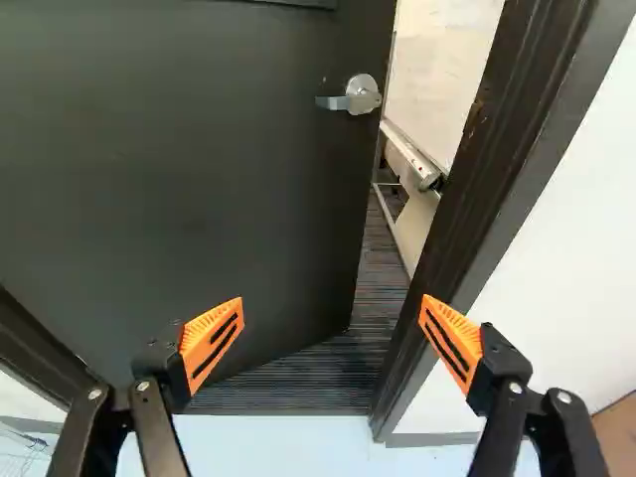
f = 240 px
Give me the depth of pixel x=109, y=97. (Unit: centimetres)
40 centimetres.
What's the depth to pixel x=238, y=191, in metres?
0.58 metres.
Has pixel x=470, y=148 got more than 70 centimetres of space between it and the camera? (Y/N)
N.
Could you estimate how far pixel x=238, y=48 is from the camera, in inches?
17 inches.
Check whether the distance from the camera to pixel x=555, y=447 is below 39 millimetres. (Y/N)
N.
